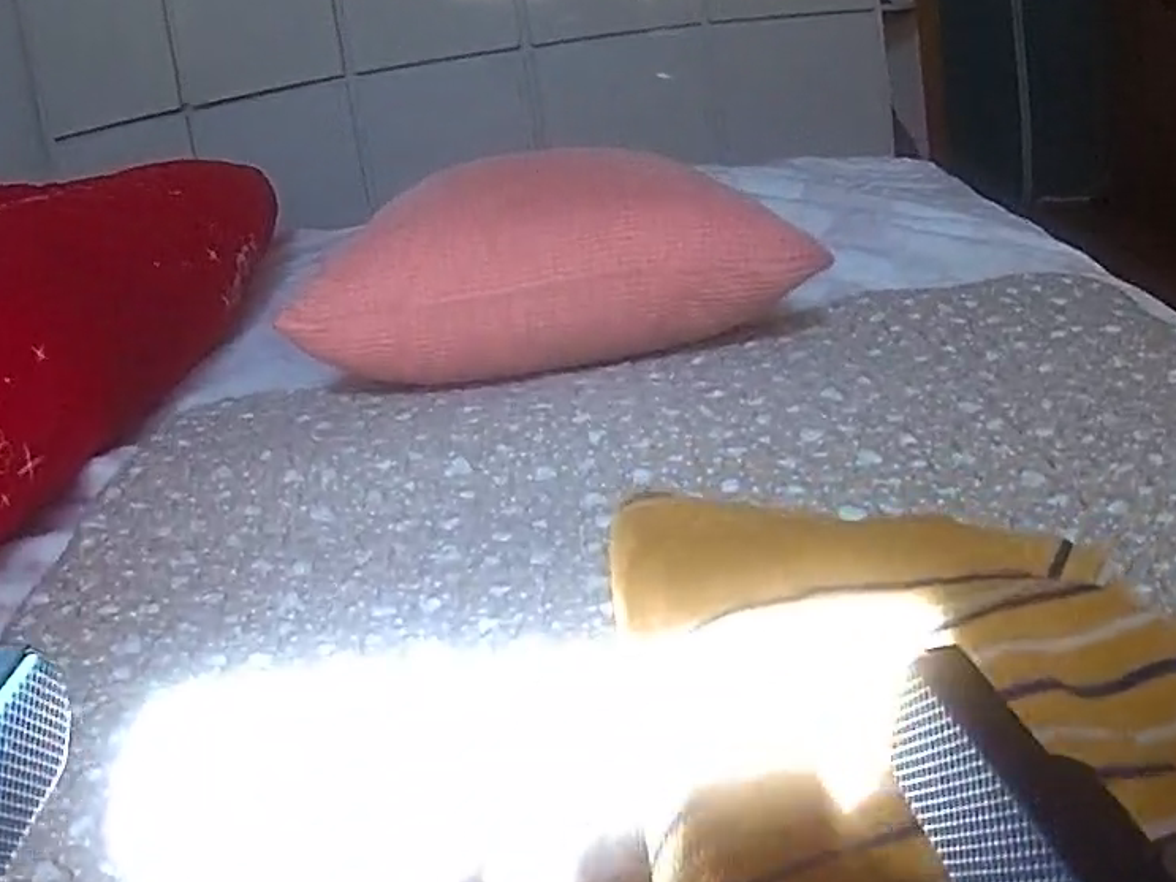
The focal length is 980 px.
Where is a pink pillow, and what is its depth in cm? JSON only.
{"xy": [553, 258], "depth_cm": 71.0}
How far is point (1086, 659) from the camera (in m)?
0.260
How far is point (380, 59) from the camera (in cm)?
220.3
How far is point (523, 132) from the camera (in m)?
2.226
